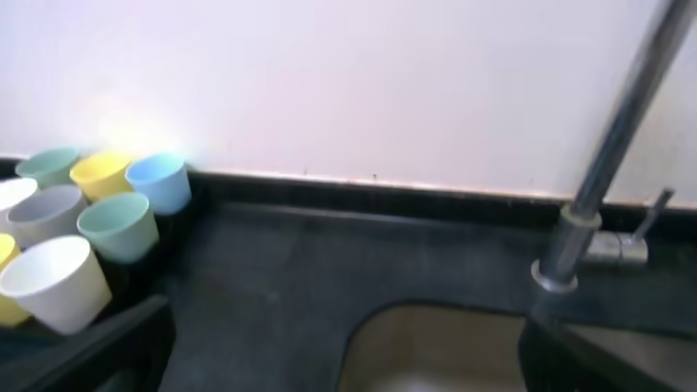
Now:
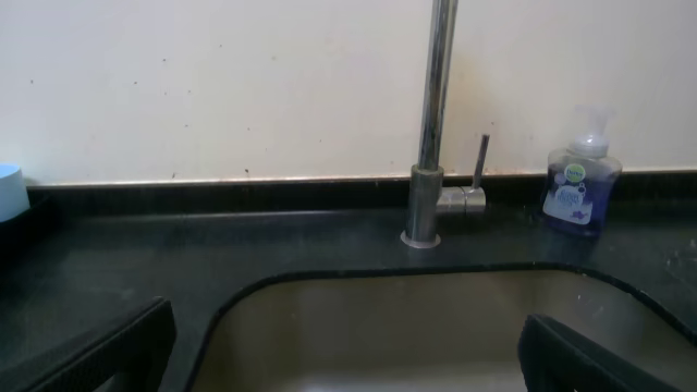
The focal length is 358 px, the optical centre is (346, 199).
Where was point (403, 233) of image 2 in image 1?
[535, 266]
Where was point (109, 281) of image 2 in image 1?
[256, 280]
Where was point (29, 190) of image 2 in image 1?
[189, 177]
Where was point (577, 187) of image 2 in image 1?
out of view
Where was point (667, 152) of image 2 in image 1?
out of view
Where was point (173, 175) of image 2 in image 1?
[305, 172]
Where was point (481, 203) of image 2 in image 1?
[641, 256]
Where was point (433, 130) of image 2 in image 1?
[601, 178]
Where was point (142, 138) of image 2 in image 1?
[279, 138]
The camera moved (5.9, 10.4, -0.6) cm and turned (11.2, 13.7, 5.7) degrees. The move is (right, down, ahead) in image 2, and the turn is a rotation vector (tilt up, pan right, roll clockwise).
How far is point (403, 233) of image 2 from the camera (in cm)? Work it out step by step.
Match in image 1: (535, 266)
Lens distortion: small
With the camera's turn undone = (535, 266) rotated by (-11.2, -13.7, -5.7) degrees = (451, 318)
Shift in y = 318 - 233 = 85 px
Pixels from centre = 318 - 199 = 119 px
Depth = (focal length × move down - pixels from centre × move ahead) / shift = (358 × 10.4 - 119 × (-0.6)) / 85 = (3723.2 - (-71.4)) / 85 = 3794.6 / 85 = 44.6 cm
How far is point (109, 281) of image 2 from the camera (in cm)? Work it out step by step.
Match in image 1: (256, 280)
Lens distortion: small
With the camera's turn undone = (256, 280) rotated by (-11.2, -13.7, -5.7) degrees = (160, 386)
Shift in y = 386 - 281 = 105 px
Pixels from centre = 386 - 199 = 187 px
Depth = (focal length × move down - pixels from centre × move ahead) / shift = (358 × 10.4 - 187 × (-0.6)) / 105 = (3723.2 - (-112.2)) / 105 = 3835.4 / 105 = 36.5 cm
